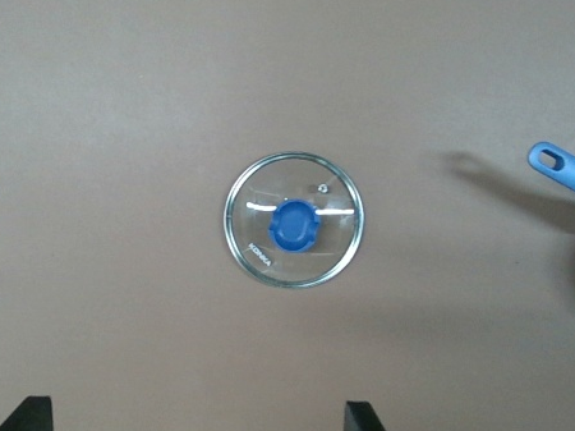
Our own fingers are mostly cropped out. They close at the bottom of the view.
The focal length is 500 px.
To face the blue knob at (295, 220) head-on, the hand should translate 85 millimetres to the right and 51 millimetres up.
